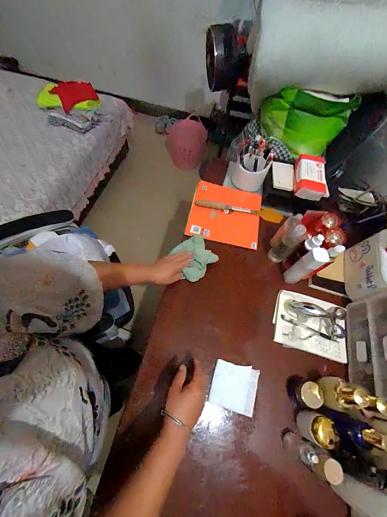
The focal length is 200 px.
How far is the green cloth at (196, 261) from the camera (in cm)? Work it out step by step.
Edge pixels: (177, 245), (203, 276)
Physical span ~ 13.0 cm
Span in pixels = sqrt((203 - 177)**2 + (276 - 245)**2) = 40 px
Depth = focal length * physical span / span in pixels = 200 * 13.0 / 40 = 65.0 cm
